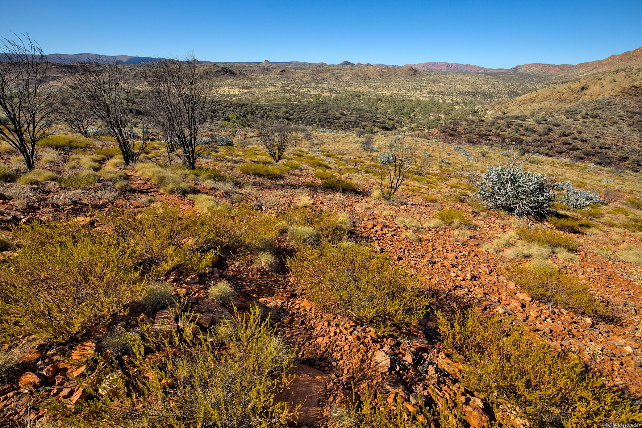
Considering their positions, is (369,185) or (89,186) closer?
(89,186)

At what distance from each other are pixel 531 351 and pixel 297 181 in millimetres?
8924

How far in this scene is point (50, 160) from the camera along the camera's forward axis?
26.0 ft

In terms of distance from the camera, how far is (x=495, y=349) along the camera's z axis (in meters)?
2.41

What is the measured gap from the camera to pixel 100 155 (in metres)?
10.1

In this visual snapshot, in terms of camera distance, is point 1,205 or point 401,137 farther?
point 401,137

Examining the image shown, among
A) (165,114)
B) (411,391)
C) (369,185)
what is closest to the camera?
(411,391)

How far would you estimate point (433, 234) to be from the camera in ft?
20.5

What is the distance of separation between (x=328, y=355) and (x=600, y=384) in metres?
2.43

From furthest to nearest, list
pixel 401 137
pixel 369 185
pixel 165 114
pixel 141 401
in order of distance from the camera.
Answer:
1. pixel 401 137
2. pixel 369 185
3. pixel 165 114
4. pixel 141 401

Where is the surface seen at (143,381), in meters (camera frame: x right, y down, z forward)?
(-1.27, 1.20, 1.73)

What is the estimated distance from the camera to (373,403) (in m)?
2.05

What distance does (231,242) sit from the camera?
415 cm

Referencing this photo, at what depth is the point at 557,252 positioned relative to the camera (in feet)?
18.8

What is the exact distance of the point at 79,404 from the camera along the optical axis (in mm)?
1606

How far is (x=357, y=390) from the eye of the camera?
217 centimetres

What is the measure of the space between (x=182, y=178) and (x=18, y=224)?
14.3 feet

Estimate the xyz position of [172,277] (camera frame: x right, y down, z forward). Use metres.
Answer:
(-1.91, 0.82, 3.11)

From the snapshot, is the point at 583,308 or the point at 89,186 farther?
the point at 89,186

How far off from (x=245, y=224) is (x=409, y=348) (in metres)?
3.17

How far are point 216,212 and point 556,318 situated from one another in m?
5.86

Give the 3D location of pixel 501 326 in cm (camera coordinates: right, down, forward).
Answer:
(223, 139, 298)

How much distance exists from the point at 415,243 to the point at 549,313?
2.47 metres
